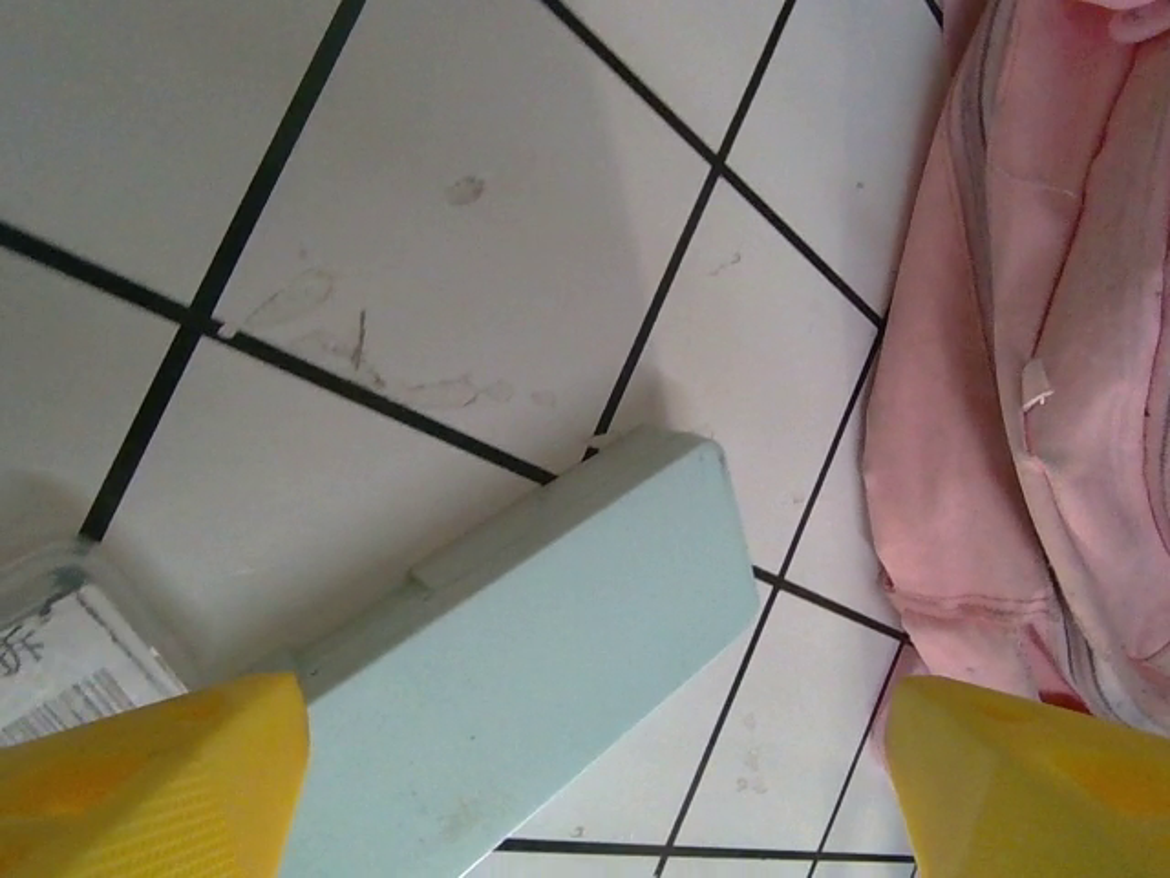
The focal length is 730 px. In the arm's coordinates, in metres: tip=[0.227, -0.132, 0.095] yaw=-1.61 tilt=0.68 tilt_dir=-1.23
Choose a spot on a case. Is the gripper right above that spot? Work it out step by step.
Case: pixel (531, 677)
Spot straight below the gripper: (356, 525)
Gap right in the image ≈ 0.029 m
Gap up in the image ≈ -0.037 m
Image right, in the arm's axes = (cos(yaw), sin(yaw)) = (cos(-1.61), sin(-1.61)) = (-0.039, -0.999)
Image up, in the arm's axes = (-sin(yaw), cos(yaw)) = (0.999, -0.039)
Move = gap right · image right + gap up · image up = 0.029 · (-0.039, -0.999) + (-0.037) · (0.999, -0.039) = (-0.038, -0.028) m
Target = tip + move = (0.227, -0.132) + (-0.038, -0.028) = (0.189, -0.160) m
Length of the move = √((-0.038)² + (-0.028)²) = 0.047 m
Lined up (within 0.02 m)? 0.047 ≥ 0.02, so no
